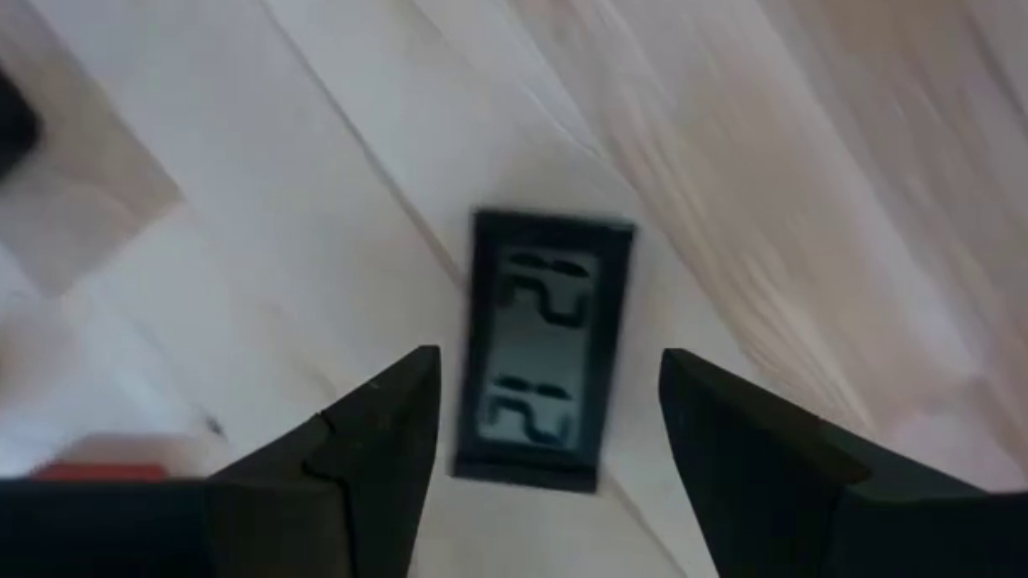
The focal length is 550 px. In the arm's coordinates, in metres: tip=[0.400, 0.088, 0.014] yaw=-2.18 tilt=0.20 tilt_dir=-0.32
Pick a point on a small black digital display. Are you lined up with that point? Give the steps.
Small black digital display: pixel (541, 367)
Spot straight below the gripper: (551, 353)
Gap right in the image ≈ -0.001 m
Gap up in the image ≈ -0.003 m
Image right, in the arm's axes = (cos(yaw), sin(yaw)) = (cos(-2.18), sin(-2.18)) = (-0.572, -0.820)
Image up, in the arm's axes = (-sin(yaw), cos(yaw)) = (0.820, -0.572)
Move = gap right × image right + gap up × image up = -0.001 × (-0.572, -0.820) + (-0.003) × (0.820, -0.572) = (-0.002, 0.003) m
New position = tip + move = (0.400, 0.088) + (-0.002, 0.003) = (0.398, 0.091) m
Distance to move = √((-0.002)² + 0.003²) = 0.004 m
Lined up (within 0.02 m)? 0.004 < 0.02, so yes
